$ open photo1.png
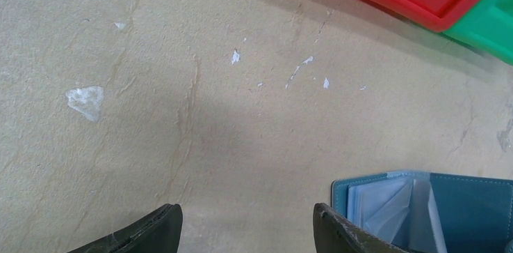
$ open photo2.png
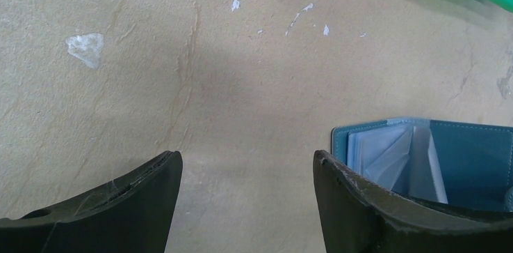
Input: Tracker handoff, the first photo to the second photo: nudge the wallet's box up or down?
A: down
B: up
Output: B
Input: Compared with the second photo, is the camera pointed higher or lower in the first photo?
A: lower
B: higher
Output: B
